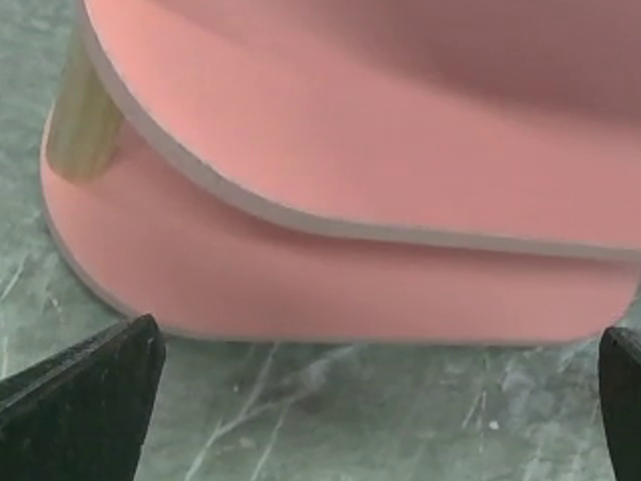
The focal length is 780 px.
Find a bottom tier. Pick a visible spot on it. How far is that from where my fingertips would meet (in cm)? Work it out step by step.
Where the fingertips would meet: at (375, 337), depth ~ 14.9 cm
Bottom tier: at (150, 240), depth ~ 39.5 cm
Forward = object depth - fingertip depth = 39.5 - 14.9 = 24.6 cm
Right of the fingertips ~ -12.3 cm
Down from the fingertips ~ -2.0 cm
Distance = sqrt(forward**2 + right**2 + down**2) = sqrt(24.6**2 + (-12.3)**2 + (-2.0)**2) = 27.6 cm
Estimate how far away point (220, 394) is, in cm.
41.4
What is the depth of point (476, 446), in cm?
47.8
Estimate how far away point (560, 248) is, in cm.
30.4
